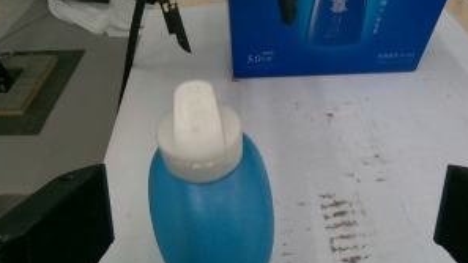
What does the white cap @ column 200, row 136 measure across? Measure in cm. Just the number.
3.1
Next: the cardboard box @ column 323, row 21 or the bottle @ column 210, row 191, which is closer to the camera?
bottle
Estimate the camera's range to the white cap @ column 200, row 136. Measure in cm. Just the number.
12.2
how far the white cap @ column 200, row 136 from the cardboard box @ column 323, row 21
Measure in cm. Just the number.
33.6
